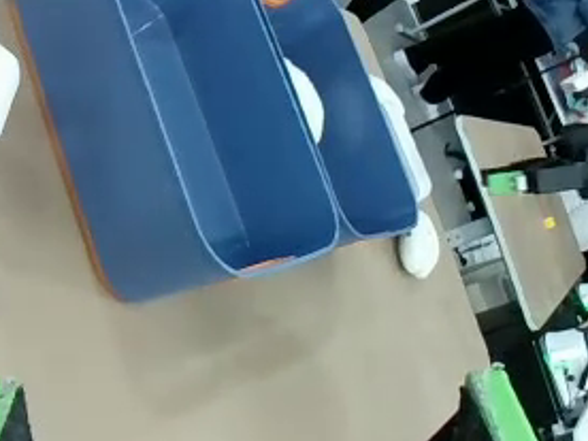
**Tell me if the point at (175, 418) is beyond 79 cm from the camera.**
no

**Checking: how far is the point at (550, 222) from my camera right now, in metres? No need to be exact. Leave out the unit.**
2.47

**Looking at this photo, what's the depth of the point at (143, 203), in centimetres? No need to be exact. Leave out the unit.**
48

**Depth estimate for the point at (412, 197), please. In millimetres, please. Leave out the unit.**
809

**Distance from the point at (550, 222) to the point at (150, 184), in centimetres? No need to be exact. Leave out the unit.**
220

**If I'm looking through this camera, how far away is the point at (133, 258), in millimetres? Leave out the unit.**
494

